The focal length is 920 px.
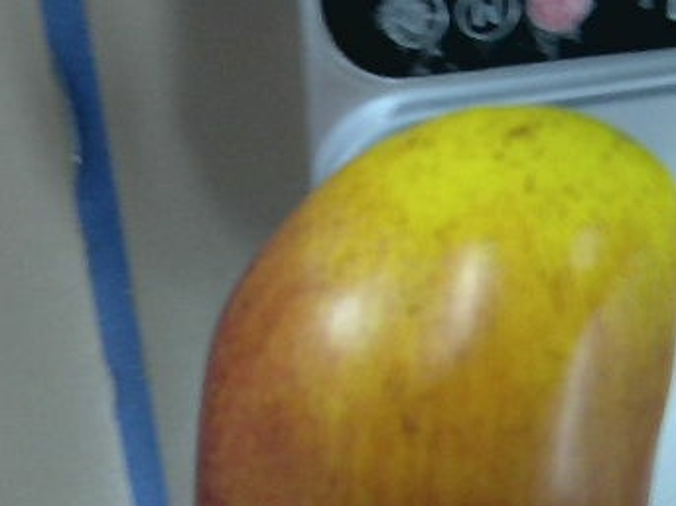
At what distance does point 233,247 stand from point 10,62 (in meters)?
0.068

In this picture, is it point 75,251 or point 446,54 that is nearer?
point 446,54

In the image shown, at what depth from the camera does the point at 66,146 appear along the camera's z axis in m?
0.218

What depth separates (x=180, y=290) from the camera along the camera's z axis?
0.770ft

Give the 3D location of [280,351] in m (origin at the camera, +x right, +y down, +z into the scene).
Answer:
(-0.007, 0.013, 0.118)

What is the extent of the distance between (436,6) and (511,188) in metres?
0.083

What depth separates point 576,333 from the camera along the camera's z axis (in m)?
0.114

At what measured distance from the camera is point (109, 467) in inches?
9.95

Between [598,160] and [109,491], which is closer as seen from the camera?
[598,160]

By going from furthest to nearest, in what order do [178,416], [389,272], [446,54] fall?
1. [178,416]
2. [446,54]
3. [389,272]

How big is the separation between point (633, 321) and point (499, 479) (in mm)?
27

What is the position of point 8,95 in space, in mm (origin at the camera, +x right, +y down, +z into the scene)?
(-76, -36, 212)

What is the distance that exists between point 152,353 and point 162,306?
1.4 centimetres

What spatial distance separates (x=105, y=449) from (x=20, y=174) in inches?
3.16

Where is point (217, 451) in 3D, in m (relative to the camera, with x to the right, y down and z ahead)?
(-0.016, 0.027, 0.125)

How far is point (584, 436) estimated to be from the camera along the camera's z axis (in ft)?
0.379

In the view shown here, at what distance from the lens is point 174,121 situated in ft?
0.715

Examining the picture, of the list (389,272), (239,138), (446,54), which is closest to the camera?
(389,272)

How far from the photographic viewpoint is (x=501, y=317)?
0.112 meters

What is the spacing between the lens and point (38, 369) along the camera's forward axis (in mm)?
240

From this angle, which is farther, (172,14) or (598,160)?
(172,14)

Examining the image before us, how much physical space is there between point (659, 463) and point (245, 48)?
5.79 inches

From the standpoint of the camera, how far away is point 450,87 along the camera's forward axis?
0.641 ft
